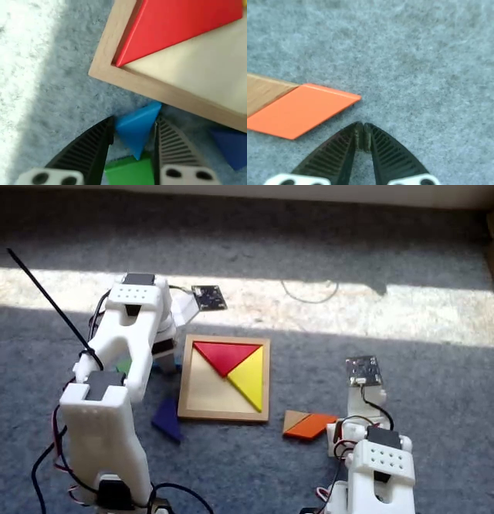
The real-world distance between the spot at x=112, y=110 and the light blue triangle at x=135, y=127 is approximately 19 millimeters.
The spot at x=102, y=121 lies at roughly 113 millimeters from the camera.
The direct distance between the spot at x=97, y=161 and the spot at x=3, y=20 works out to 88 millimeters.
